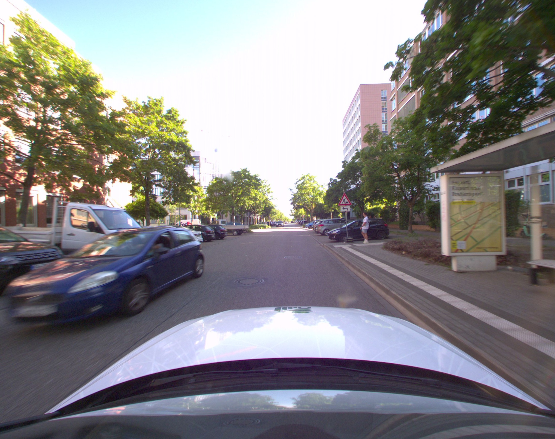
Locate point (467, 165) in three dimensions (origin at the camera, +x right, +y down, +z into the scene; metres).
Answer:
(4.31, -1.21, 4.86)

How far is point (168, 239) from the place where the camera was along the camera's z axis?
232 inches

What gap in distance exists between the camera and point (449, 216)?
5013mm

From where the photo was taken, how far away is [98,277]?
3.95 meters

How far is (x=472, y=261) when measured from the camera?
498 cm

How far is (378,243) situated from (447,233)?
6.48m

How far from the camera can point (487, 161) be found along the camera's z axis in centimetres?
490

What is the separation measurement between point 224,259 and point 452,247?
765 centimetres

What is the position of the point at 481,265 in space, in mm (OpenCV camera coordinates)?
(4783, 1062, 4965)

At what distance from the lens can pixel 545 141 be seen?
317 centimetres

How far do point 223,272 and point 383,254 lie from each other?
564 cm

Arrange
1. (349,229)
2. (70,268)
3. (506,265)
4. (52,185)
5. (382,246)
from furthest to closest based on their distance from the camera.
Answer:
(52,185)
(349,229)
(382,246)
(506,265)
(70,268)

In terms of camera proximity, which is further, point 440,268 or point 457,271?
point 440,268

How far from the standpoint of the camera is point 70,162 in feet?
35.6

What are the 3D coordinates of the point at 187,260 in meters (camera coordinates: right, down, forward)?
(-2.24, 1.01, 5.73)

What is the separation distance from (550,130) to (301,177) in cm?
4692

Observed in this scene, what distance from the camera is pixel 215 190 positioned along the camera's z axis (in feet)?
107

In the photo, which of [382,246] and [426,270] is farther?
[382,246]

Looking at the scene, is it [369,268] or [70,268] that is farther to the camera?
[369,268]

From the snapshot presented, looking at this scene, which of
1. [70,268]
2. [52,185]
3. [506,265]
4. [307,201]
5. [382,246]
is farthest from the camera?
[307,201]

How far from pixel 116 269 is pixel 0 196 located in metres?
18.9

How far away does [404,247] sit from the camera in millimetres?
8019

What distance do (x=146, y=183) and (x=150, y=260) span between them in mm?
20449
